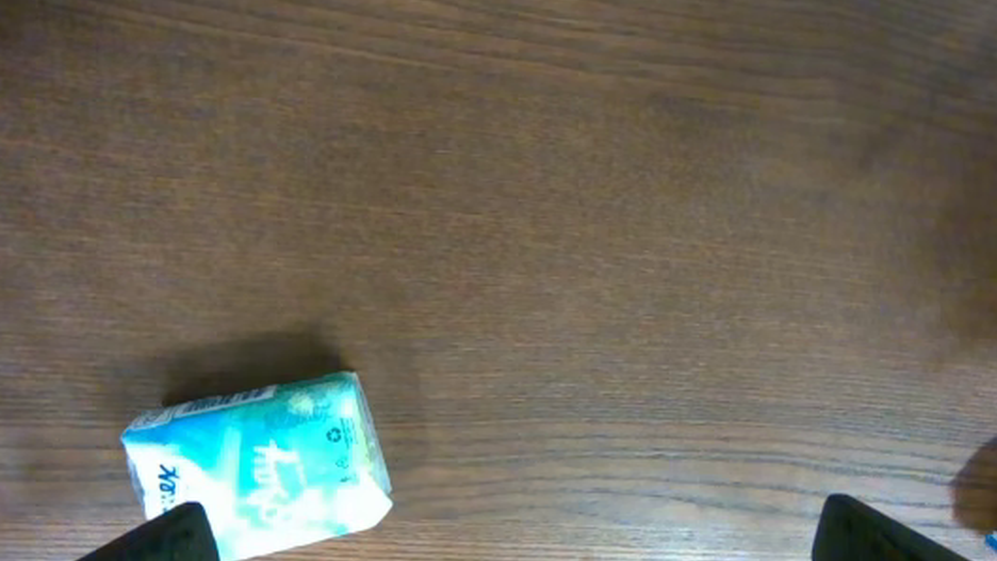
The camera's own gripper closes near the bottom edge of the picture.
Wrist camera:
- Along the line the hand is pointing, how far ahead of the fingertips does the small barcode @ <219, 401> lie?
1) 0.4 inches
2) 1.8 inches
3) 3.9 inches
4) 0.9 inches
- 3)
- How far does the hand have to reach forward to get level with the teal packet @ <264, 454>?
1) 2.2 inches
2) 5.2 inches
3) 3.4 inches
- 3)
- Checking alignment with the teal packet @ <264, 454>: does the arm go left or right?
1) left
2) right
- 1)
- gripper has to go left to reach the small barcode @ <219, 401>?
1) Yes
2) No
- 1)
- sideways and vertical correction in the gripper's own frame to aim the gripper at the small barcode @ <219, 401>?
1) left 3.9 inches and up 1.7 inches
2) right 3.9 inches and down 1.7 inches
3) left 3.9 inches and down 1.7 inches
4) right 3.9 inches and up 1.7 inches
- 3)
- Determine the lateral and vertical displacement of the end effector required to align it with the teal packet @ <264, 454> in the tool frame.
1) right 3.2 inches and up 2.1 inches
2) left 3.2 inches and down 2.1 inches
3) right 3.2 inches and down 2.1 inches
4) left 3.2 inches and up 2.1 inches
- 2)
